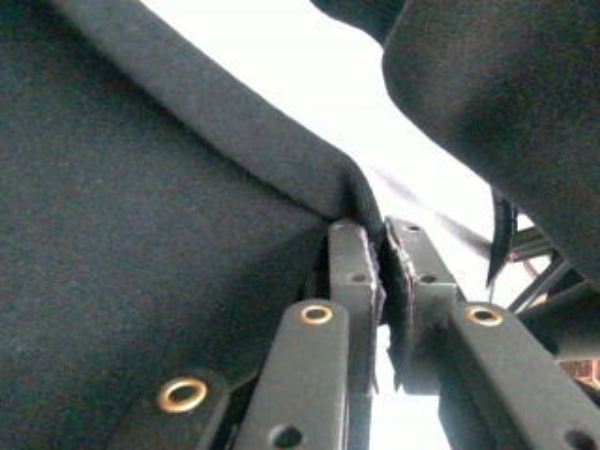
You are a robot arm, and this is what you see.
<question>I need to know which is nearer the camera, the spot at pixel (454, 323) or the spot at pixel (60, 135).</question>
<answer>The spot at pixel (454, 323).</answer>
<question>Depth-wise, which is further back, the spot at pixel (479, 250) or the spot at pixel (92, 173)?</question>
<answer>The spot at pixel (479, 250).</answer>
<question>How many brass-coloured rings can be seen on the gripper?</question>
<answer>Three</answer>
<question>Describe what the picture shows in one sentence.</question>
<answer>A dark gripper with two fingers is closing on the folded edge of a piece of dark fabric, with more dark material and a bright white area behind it.</answer>
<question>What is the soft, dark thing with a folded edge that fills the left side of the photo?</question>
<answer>A piece of dark cloth</answer>
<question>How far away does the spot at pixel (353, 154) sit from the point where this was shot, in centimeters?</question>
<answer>17.4 cm.</answer>
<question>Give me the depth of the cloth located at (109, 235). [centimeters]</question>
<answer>9.7 cm.</answer>
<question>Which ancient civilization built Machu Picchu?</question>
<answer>The Inca</answer>
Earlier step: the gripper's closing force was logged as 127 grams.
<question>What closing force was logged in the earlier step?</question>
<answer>127 grams</answer>
